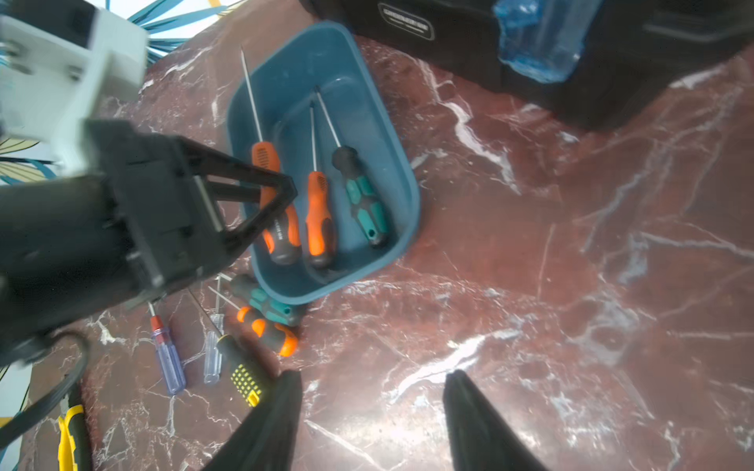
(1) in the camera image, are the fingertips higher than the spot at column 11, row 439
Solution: yes
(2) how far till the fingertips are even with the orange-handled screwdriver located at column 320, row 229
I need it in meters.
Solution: 0.18 meters
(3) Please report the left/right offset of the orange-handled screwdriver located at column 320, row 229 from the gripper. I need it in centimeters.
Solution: left 5 centimeters
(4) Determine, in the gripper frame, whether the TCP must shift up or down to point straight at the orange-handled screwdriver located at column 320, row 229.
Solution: down
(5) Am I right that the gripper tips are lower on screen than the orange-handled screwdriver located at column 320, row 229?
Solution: yes
